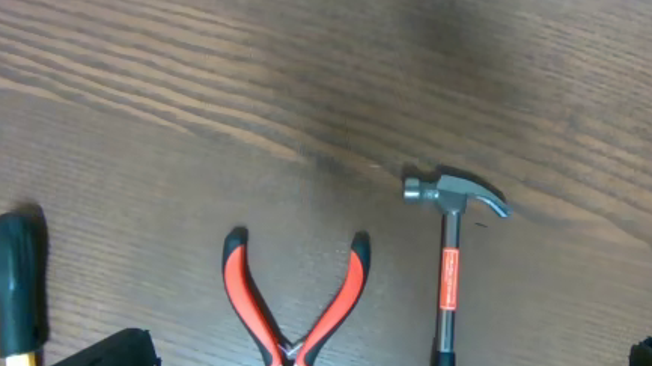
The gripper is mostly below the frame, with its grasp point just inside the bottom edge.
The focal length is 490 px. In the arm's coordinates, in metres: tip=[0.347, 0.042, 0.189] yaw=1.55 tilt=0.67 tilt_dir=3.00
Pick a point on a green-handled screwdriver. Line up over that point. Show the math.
Green-handled screwdriver: pixel (15, 285)
Going straight down, the gripper lands at: (359, 314)
Gap right in the picture ≈ -0.185 m
Gap up in the picture ≈ 0.013 m
Picture right, in the arm's axes = (cos(yaw), sin(yaw)) = (cos(1.55), sin(1.55)) = (0.021, 1.000)
Picture up, in the arm's axes = (-sin(yaw), cos(yaw)) = (-1.000, 0.021)
Move = gap right · picture right + gap up · picture up = -0.185 · (0.021, 1.000) + 0.013 · (-1.000, 0.021) = (-0.017, -0.185) m
Goal = tip + move = (0.347, 0.042) + (-0.017, -0.185) = (0.330, -0.143) m
Distance to move = √((-0.017)² + (-0.185)²) = 0.186 m
Lined up before moving (within 0.02 m)? 0.186 ≥ 0.02, so no
